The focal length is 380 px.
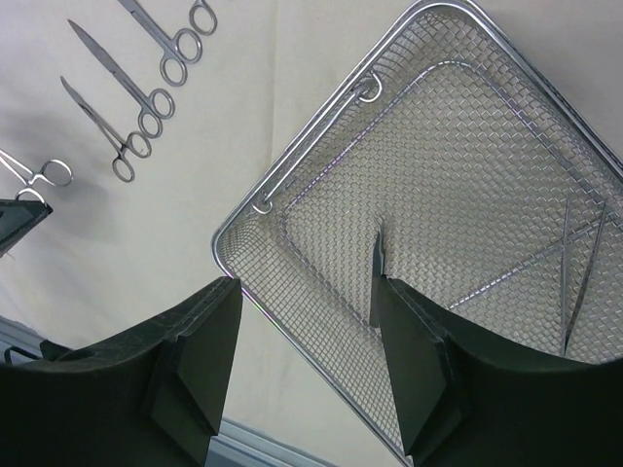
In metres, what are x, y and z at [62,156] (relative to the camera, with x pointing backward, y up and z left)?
(-0.440, 0.088, 0.286)

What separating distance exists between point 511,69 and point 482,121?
0.035 meters

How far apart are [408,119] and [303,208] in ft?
0.385

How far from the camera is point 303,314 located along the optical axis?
38.5 centimetres

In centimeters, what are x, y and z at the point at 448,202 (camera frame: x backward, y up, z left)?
(-29.1, 2.2, -10.5)

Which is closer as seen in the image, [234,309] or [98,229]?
[234,309]

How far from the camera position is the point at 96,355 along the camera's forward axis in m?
0.072

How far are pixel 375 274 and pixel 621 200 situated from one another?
18.0 cm

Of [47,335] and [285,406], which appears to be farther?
[47,335]

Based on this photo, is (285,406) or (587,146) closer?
(587,146)

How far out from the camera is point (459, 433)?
6.9cm

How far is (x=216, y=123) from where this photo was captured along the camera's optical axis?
0.344m

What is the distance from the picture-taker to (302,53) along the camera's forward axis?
29.1 centimetres

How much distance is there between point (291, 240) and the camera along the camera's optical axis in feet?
1.179

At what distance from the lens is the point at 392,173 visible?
299mm

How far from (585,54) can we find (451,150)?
9.3 centimetres

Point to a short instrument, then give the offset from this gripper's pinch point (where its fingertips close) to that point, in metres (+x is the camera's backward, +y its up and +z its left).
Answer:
(377, 272), offset (-0.184, -0.017, -0.062)

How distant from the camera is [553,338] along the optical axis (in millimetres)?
297
